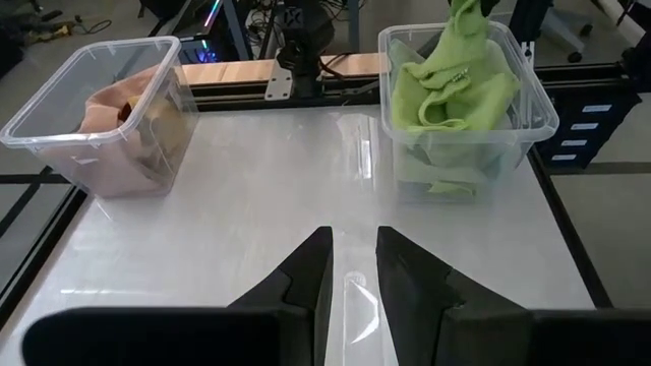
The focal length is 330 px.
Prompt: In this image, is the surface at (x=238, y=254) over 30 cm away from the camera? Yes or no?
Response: yes

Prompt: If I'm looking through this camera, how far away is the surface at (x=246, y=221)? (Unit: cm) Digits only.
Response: 49.7

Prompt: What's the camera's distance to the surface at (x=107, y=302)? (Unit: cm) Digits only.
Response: 43.5

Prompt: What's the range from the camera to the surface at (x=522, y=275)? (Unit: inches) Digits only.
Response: 15.8

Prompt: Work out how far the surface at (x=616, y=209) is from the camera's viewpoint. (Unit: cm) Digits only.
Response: 138.9

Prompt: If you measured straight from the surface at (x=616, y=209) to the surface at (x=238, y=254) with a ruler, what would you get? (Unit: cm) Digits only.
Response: 164.5

